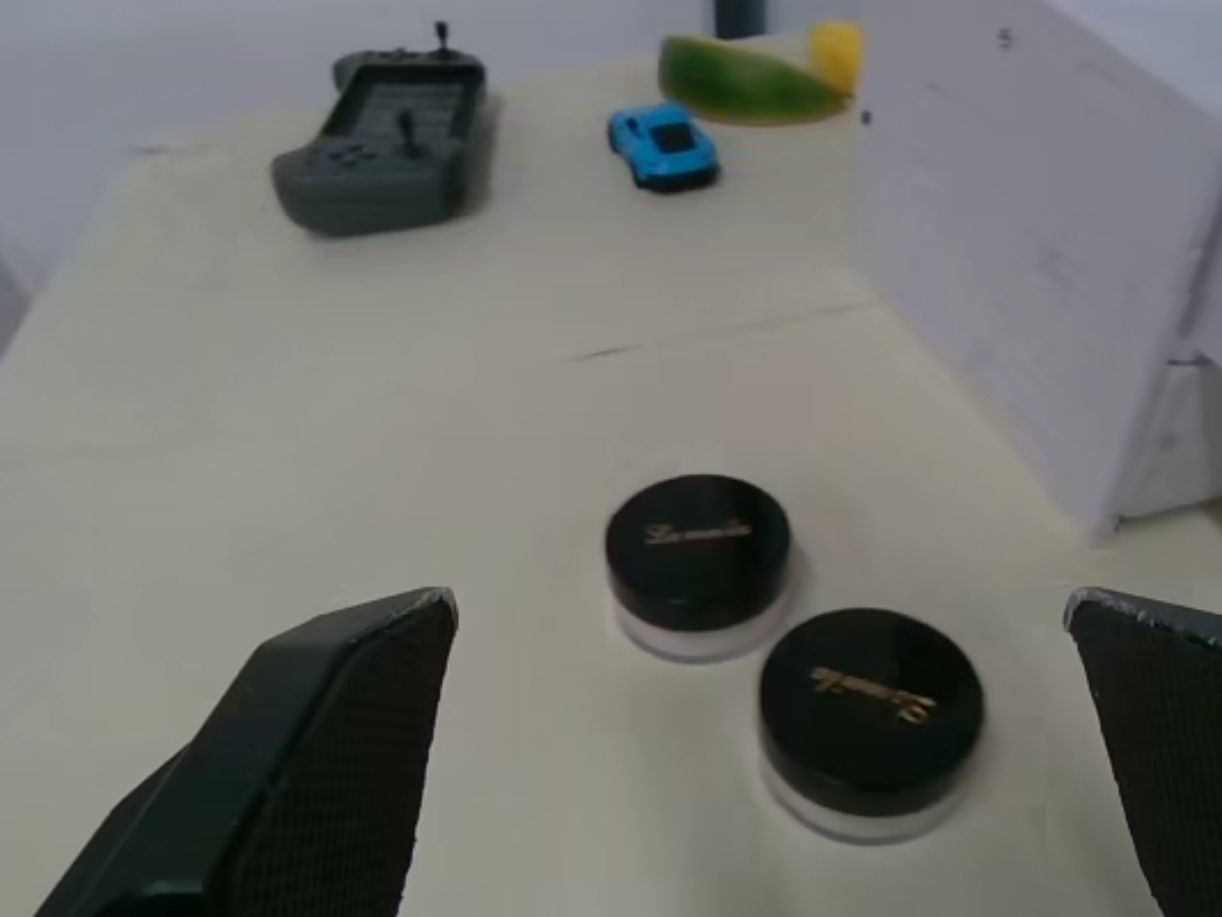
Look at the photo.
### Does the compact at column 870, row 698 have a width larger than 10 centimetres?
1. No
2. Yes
1. No

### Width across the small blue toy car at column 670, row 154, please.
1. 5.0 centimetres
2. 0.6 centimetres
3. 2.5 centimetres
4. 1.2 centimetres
1. 5.0 centimetres

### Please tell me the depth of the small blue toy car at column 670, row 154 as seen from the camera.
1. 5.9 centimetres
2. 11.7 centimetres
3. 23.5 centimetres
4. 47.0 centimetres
4. 47.0 centimetres

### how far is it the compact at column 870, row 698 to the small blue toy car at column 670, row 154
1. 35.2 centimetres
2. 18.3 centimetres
1. 35.2 centimetres

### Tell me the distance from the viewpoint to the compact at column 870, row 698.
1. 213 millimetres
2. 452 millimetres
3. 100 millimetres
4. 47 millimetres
1. 213 millimetres

